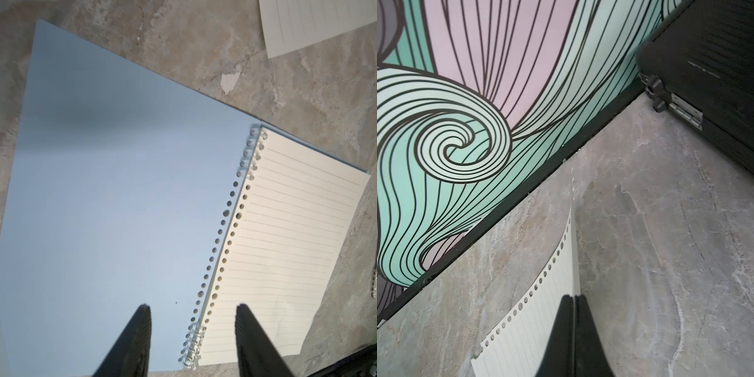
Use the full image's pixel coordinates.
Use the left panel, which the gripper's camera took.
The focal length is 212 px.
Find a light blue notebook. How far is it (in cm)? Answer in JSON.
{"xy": [106, 195], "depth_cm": 17.4}
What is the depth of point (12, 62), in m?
0.138
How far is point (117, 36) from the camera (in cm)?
15.2
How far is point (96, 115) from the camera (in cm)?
15.9
